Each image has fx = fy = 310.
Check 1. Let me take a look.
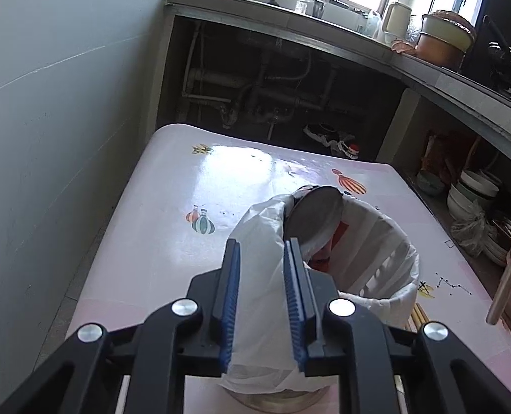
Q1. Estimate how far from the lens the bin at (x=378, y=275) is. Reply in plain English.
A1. Looks like 20.9 cm.

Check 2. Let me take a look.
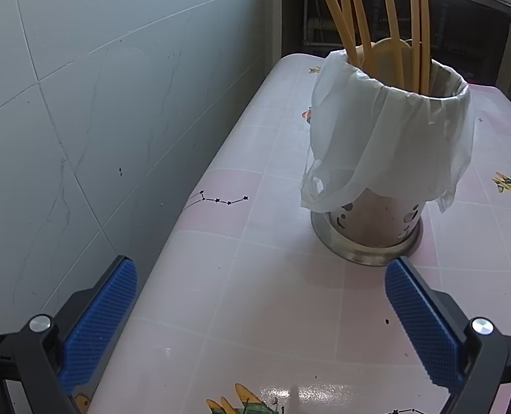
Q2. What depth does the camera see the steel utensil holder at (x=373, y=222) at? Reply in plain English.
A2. Looks like 24.8 cm.

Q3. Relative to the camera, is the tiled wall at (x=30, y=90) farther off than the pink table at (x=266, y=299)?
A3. yes

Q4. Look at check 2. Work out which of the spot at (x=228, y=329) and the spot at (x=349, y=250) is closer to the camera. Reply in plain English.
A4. The spot at (x=228, y=329) is closest.

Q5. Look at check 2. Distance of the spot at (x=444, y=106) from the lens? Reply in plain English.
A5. I'd estimate 15.8 cm.

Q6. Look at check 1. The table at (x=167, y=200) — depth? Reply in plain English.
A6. Approximately 41.9 cm.

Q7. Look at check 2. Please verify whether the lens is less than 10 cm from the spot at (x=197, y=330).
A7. no

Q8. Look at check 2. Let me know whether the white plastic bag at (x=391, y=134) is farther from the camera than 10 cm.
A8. yes

